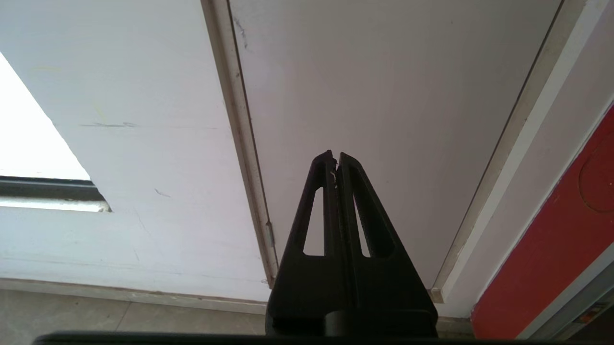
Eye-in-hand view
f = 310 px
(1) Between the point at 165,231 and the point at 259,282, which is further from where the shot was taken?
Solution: point at 259,282
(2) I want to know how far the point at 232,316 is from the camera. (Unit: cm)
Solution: 118.2
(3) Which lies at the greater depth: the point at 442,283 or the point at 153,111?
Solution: point at 442,283
